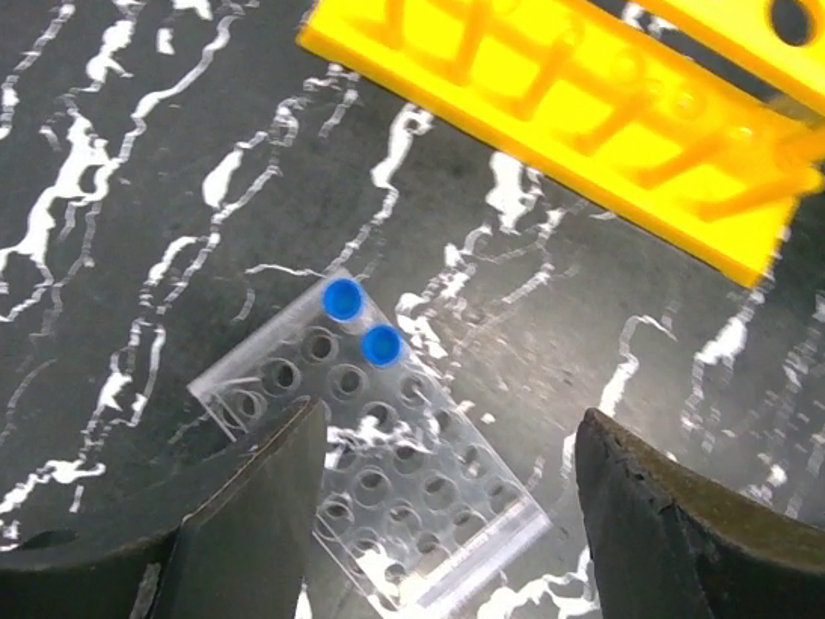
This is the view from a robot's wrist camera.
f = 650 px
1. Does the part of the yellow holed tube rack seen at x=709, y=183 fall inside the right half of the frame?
Yes.
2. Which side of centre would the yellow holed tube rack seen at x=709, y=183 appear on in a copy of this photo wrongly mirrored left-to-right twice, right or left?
Right.
